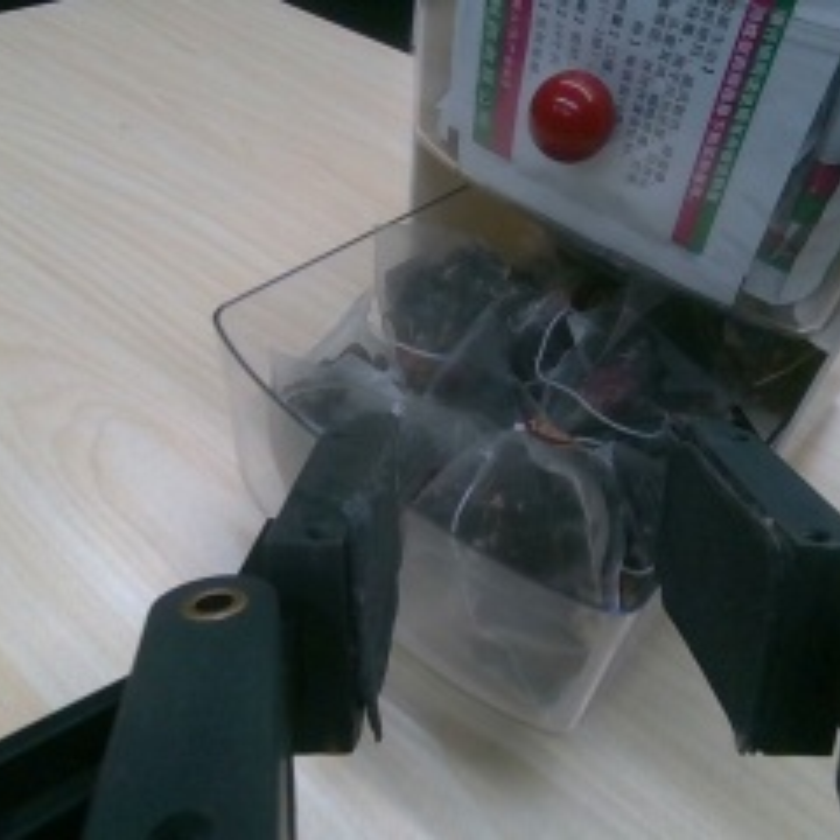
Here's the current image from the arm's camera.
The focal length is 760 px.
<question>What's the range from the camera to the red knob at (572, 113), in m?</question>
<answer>0.147 meters</answer>
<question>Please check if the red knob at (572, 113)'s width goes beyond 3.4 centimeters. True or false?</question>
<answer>False</answer>
